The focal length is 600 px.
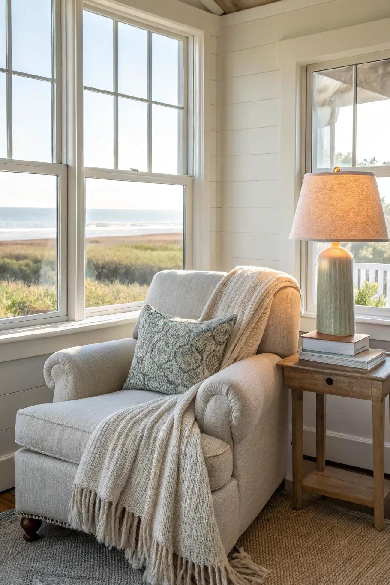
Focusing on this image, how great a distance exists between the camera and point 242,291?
2597 mm

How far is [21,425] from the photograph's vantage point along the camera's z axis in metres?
2.26

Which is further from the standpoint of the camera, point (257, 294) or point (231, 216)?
point (231, 216)

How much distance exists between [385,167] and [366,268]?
1.64 feet

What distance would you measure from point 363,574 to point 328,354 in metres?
0.82

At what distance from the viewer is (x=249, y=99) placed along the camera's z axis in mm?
3410

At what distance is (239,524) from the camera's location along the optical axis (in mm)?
2142

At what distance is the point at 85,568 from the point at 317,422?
1.24 metres

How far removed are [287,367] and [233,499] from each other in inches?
24.0

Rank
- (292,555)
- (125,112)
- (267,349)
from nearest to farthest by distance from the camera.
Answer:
(292,555), (267,349), (125,112)

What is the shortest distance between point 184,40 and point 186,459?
250 centimetres

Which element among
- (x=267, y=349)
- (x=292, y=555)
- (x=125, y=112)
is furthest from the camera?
(x=125, y=112)

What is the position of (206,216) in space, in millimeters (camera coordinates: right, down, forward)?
(67, -445, 3542)

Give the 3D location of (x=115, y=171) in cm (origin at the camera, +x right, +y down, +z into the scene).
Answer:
(-41, -63, 315)

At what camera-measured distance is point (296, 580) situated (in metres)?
2.02

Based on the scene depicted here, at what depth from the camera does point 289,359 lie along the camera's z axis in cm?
255

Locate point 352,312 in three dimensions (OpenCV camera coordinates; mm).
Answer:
(663, 84, 2526)

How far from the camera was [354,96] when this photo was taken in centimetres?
302

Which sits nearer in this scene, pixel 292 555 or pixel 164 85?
pixel 292 555

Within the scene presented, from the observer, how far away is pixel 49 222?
2.90 meters

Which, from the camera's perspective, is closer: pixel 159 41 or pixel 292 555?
pixel 292 555

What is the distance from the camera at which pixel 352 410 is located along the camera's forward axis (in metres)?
3.05

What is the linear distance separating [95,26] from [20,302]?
4.69ft
